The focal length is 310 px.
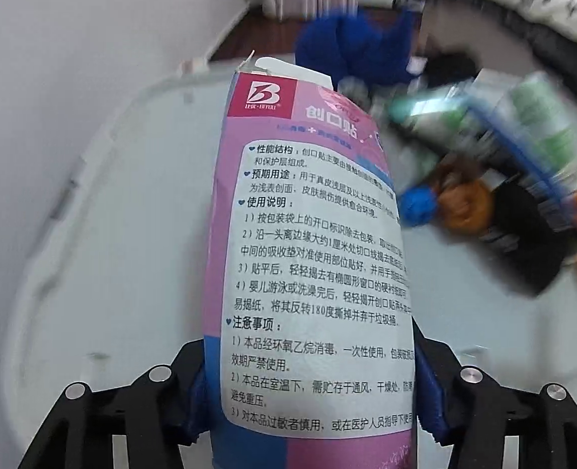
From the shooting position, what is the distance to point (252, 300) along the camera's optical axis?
3.14 inches

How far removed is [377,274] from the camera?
8.9 centimetres

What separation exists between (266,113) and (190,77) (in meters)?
0.324

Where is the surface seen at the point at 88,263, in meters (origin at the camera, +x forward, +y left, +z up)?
(0.206, 0.158, -0.022)

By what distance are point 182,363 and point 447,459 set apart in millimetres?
142

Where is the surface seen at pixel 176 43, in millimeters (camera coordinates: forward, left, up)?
(774, 355, 580)

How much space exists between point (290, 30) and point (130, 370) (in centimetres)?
181.5

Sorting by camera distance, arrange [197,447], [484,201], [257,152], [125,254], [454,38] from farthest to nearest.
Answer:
[454,38], [125,254], [484,201], [197,447], [257,152]

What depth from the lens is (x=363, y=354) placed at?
0.246 ft

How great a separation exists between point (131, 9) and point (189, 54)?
1.327 ft

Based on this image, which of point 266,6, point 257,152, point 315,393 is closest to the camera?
point 315,393

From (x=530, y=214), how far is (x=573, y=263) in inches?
3.34

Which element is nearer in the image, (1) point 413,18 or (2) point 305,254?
(2) point 305,254

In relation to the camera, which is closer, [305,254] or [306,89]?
[305,254]

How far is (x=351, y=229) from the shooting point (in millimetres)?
93

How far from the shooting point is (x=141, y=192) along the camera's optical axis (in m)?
0.246

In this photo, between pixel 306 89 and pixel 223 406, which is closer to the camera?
pixel 223 406

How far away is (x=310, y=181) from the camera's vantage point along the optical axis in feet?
0.315

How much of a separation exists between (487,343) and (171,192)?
25.5cm

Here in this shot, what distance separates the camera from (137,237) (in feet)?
0.713

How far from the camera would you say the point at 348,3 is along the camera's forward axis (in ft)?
4.869

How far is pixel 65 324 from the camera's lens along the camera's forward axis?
176mm

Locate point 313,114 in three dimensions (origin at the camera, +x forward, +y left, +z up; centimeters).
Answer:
(11.1, -0.9, 4.5)
